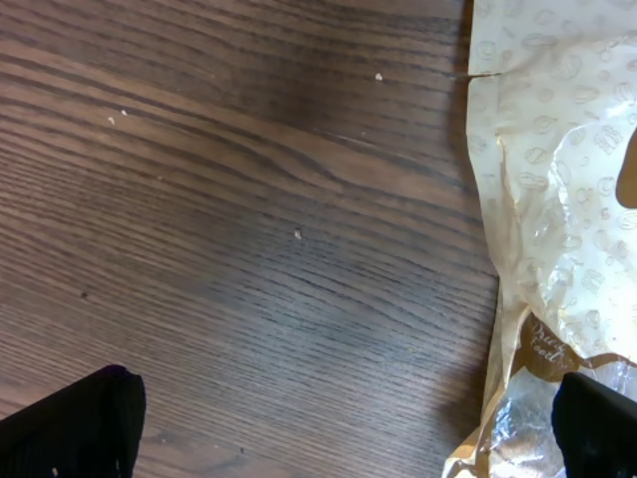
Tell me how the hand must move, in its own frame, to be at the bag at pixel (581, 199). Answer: Using the gripper's own axes, the move from the fingertips to the bag at pixel (581, 199) is 6.7 cm to the right, 3.0 cm up and 4.2 cm forward.
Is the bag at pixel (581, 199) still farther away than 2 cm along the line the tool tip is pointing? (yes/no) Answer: Yes
